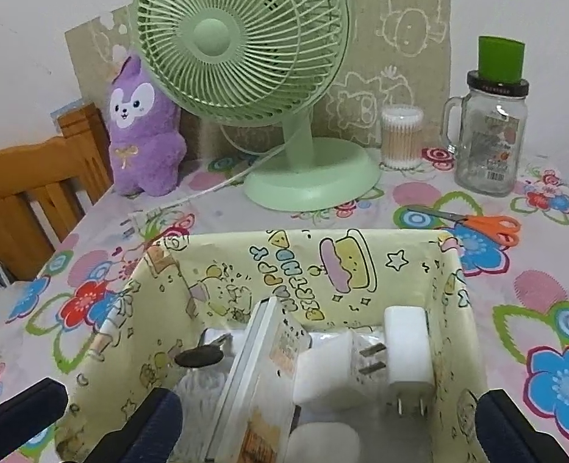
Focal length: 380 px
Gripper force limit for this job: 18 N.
[request] Depth to the cotton-swab tub at pixel (x=401, y=136), please. (Unit: millimeters)
[reply] Roughly 447 millimetres from the viewpoint.
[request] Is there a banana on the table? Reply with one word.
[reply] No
[request] For this image, determine the depth of the point at pixel (x=264, y=377). (Unit: millimeters)
[reply] About 202 millimetres from the camera.
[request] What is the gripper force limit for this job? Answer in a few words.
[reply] 18 N
[request] I'd like the distance from the camera to the green desk fan at pixel (x=239, y=35). (Unit: millimeters)
[reply] Close to 283 millimetres.
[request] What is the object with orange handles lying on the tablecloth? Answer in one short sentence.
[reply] It is a pair of scissors.
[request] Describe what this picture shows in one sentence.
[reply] A patterned fabric bin holding white plugs and other items sits on a flowery tablecloth, with a pale green fan, a purple plush toy, scissors and a glass jar behind it.
